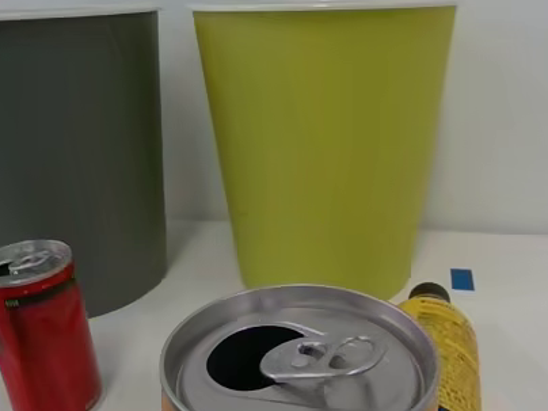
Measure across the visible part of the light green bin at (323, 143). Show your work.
Physical size ≈ 16.3 cm
Opposite edges: (219, 151), (432, 151)
Size in the image = 432 - 219 = 213 px
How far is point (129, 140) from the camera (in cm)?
39.4
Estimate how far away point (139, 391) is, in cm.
35.0
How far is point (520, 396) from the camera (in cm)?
33.8
